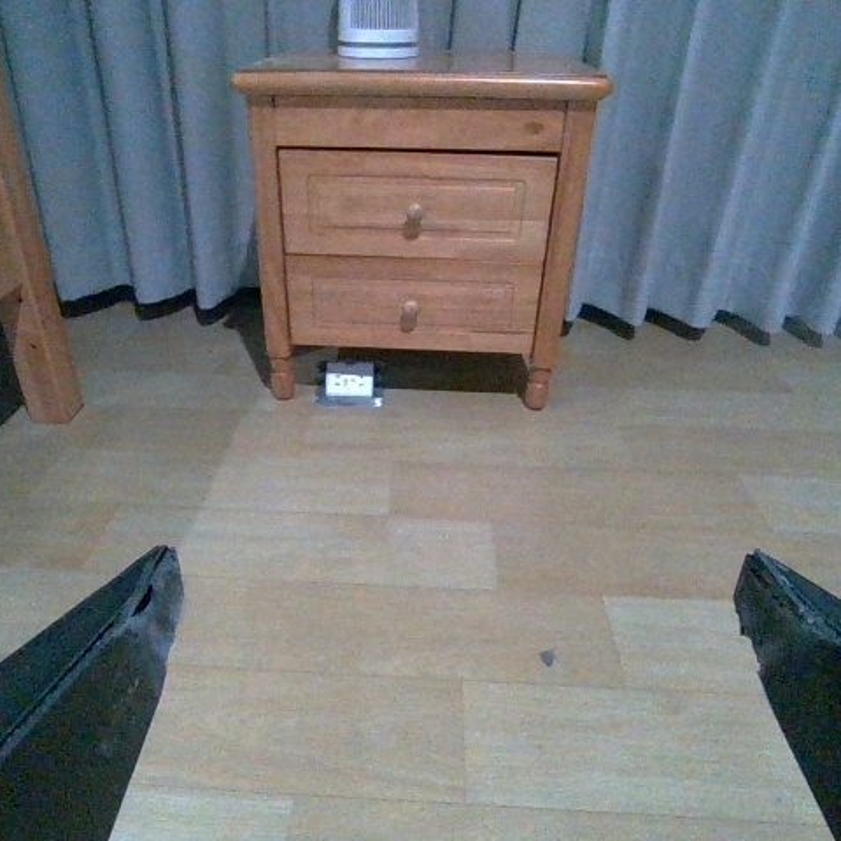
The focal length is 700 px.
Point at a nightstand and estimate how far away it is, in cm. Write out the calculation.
Position in the image: (419, 183)
Edge pixels: (256, 220), (577, 232)
Apparent size = √((577 − 256)² + (232 − 220)²) = 321 px
Physical size ≈ 44.1 cm
Depth = focal length × physical size ÷ apparent size = 700 × 44.1 ÷ 321 = 96.2 cm
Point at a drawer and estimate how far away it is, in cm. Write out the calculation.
Position in the image: (349, 202)
Edge pixels: (282, 199), (548, 210)
Apparent size = √((548 − 282)² + (210 − 199)²) = 266 px
Physical size ≈ 36.3 cm
Depth = focal length × physical size ÷ apparent size = 700 × 36.3 ÷ 266 = 95.5 cm
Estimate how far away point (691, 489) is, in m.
0.98
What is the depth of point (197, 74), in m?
1.12
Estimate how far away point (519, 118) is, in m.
0.88
